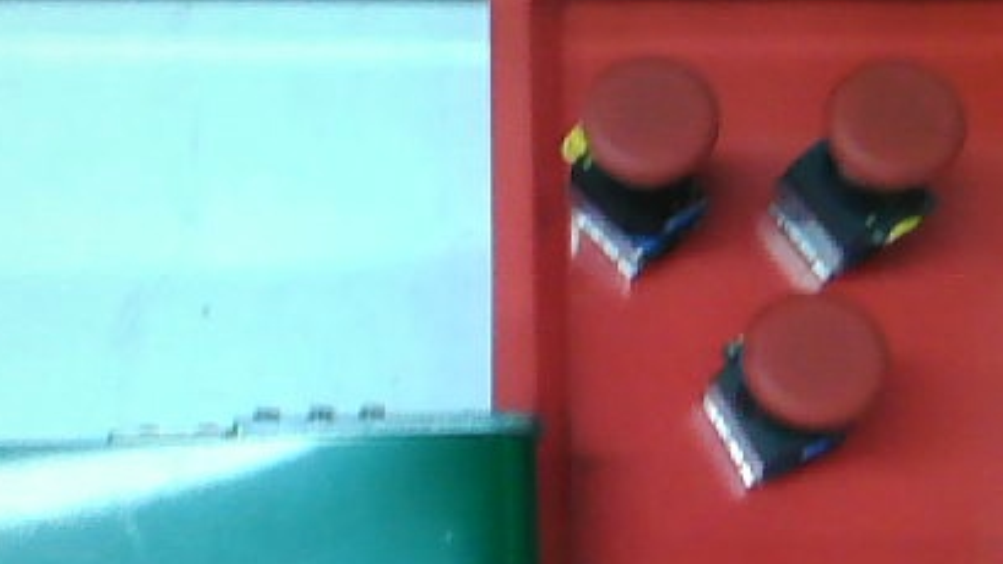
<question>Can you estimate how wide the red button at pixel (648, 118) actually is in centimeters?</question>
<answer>3.5</answer>
